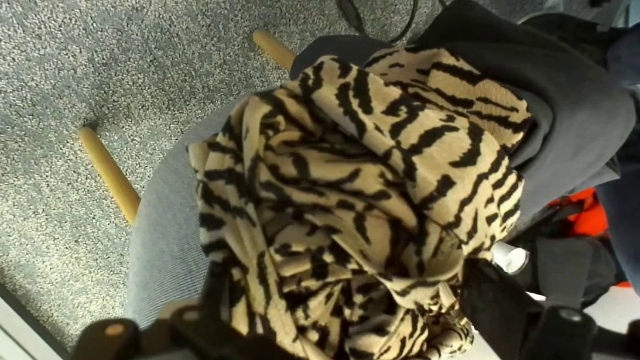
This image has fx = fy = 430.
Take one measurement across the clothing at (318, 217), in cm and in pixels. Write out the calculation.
Real size ≈ 12.3 cm
Edges: (201, 232), (519, 193)
Apparent size = √((519 − 201)² + (232 − 193)²) = 320 px
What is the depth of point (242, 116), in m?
0.156
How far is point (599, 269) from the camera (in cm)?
142.8
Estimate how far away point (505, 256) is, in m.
1.414
